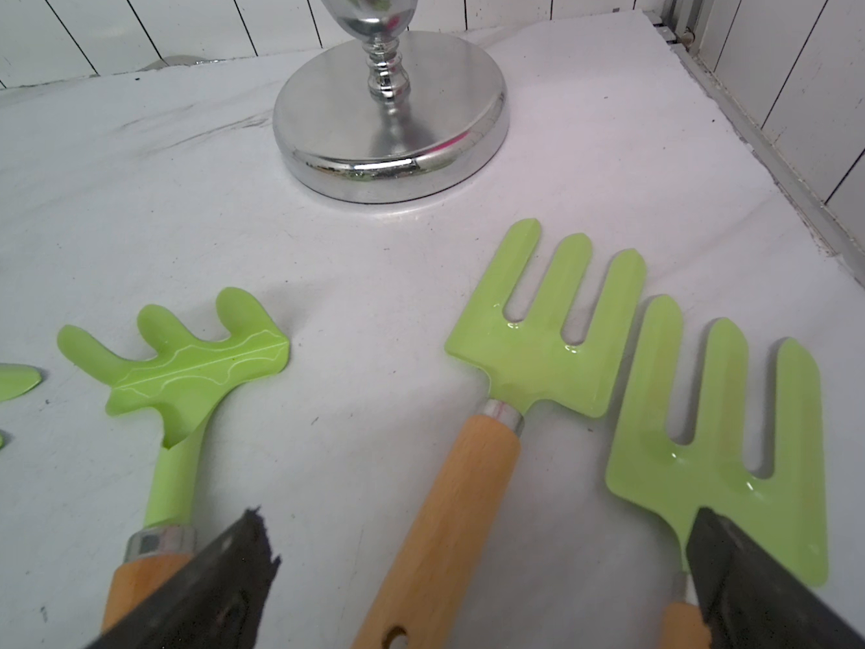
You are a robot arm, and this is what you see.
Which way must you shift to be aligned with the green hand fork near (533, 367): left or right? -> right
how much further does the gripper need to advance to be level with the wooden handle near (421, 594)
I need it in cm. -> 0.9
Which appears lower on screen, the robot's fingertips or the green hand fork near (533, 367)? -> the robot's fingertips
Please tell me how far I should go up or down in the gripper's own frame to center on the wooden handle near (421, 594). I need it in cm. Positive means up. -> -3.4
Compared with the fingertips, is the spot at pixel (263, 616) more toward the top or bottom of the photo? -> bottom
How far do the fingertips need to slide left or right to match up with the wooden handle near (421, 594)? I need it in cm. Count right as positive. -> -1.8
